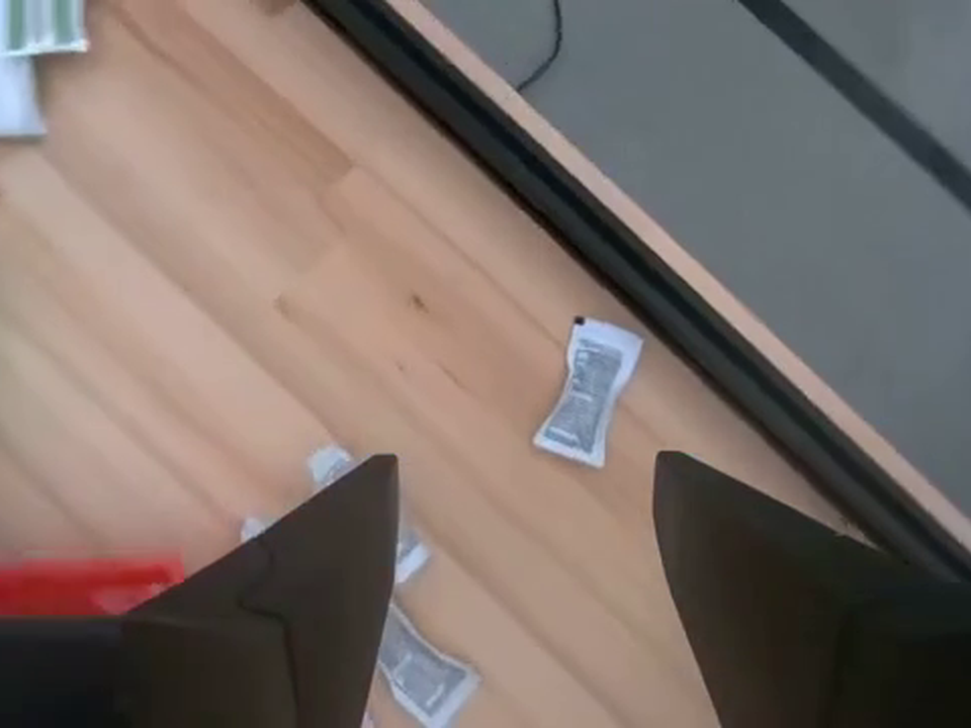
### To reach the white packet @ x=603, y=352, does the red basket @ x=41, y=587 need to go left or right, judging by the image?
Right.

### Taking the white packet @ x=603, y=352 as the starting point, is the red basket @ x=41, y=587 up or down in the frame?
Down.

